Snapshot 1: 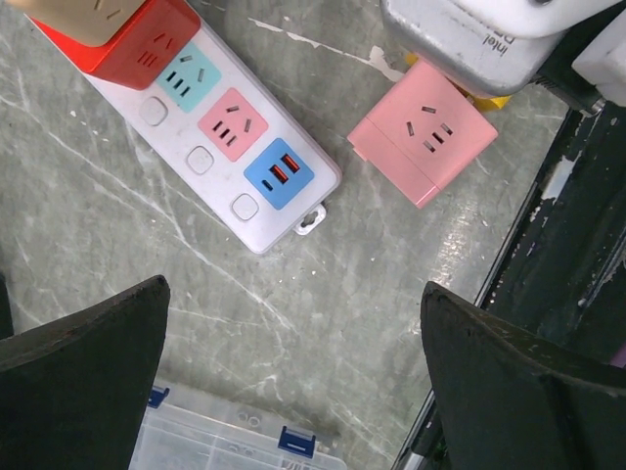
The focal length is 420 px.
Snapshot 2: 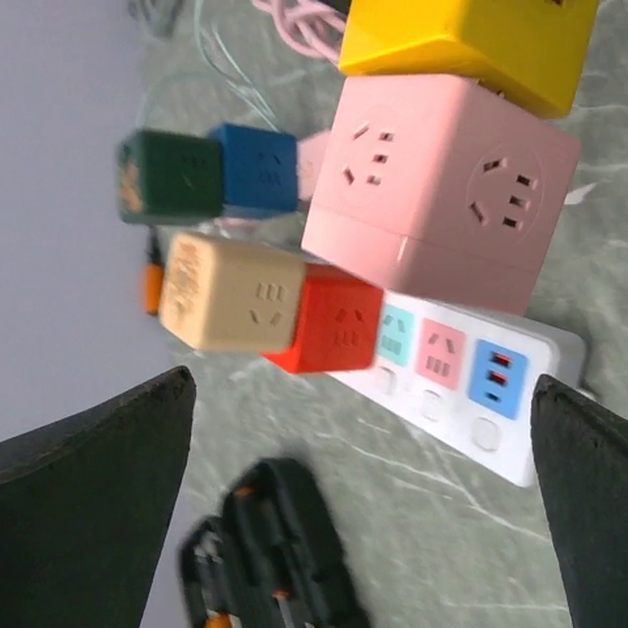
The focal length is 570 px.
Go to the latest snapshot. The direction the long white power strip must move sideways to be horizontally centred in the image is left.
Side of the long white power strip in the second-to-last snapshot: left.
